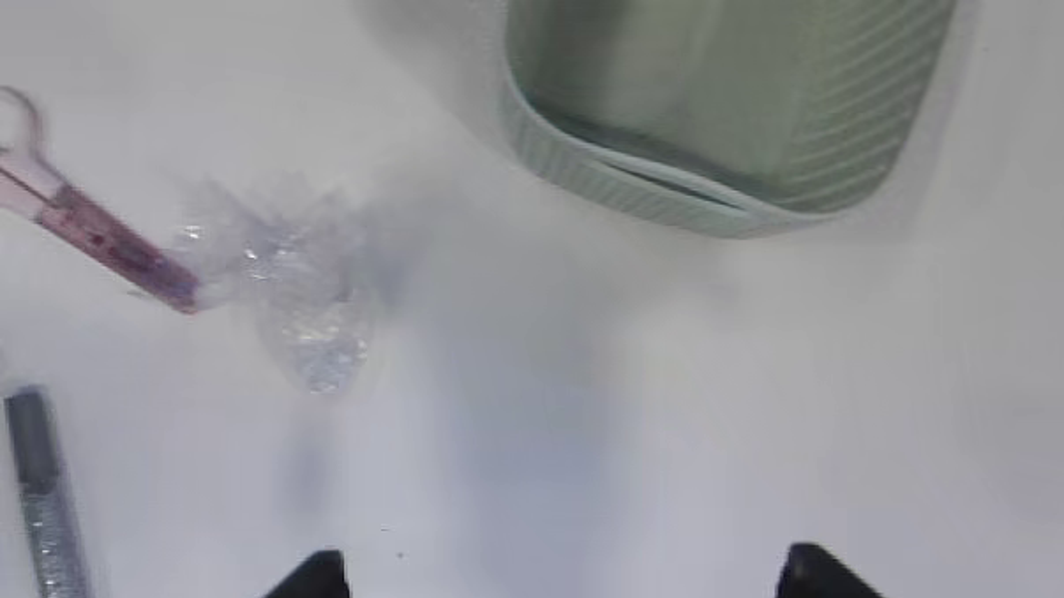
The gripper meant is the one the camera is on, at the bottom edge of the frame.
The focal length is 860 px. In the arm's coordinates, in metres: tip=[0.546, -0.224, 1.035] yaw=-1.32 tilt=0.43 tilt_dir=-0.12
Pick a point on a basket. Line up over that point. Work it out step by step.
Basket: at (724, 104)
Where the gripper would land: (453, 434)
Error right in the image ~ 0.122 m
Error up in the image ~ 0.145 m
Image right, in the arm's axes = (cos(yaw), sin(yaw)) = (cos(-1.32), sin(-1.32)) = (0.248, -0.969)
Image up, in the arm's axes = (-sin(yaw), cos(yaw)) = (0.969, 0.248)
Move = error right * image right + error up * image up = 0.122 * (0.248, -0.969) + 0.145 * (0.969, 0.248) = (0.171, -0.082) m
Target = tip + move = (0.546, -0.224) + (0.171, -0.082) = (0.717, -0.306) m
Distance to move = sqrt(0.171**2 + (-0.082)**2) = 0.190 m
Lined up before moving (within 0.02 m)? 0.190 >= 0.02, so no
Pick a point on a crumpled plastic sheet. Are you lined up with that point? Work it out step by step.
Crumpled plastic sheet: at (290, 272)
Where the gripper would land: (453, 434)
Error right in the image ~ -0.065 m
Error up in the image ~ 0.068 m
Image right, in the arm's axes = (cos(yaw), sin(yaw)) = (cos(-1.32), sin(-1.32)) = (0.248, -0.969)
Image up, in the arm's axes = (-sin(yaw), cos(yaw)) = (0.969, 0.248)
Move = error right * image right + error up * image up = -0.065 * (0.248, -0.969) + 0.068 * (0.969, 0.248) = (0.050, 0.080) m
Target = tip + move = (0.546, -0.224) + (0.050, 0.080) = (0.596, -0.144) m
Distance to move = sqrt(0.050**2 + 0.080**2) = 0.094 m
Lined up (within 0.02 m)? 0.094 >= 0.02, so no
